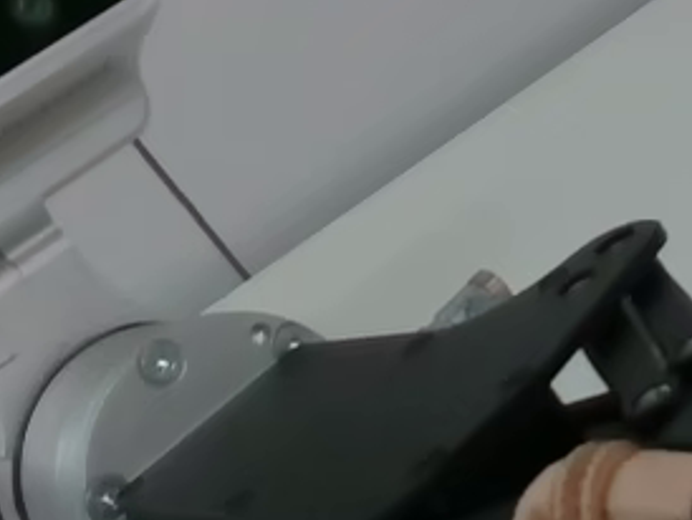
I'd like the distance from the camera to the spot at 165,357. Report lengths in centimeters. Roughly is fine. 27 centimeters
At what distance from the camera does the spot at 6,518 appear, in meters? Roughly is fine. 0.31 meters
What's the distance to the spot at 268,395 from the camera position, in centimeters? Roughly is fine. 26 centimeters
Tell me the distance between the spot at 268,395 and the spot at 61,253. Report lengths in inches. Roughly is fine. 3 inches
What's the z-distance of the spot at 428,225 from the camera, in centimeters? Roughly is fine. 73 centimeters
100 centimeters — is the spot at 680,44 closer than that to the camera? Yes
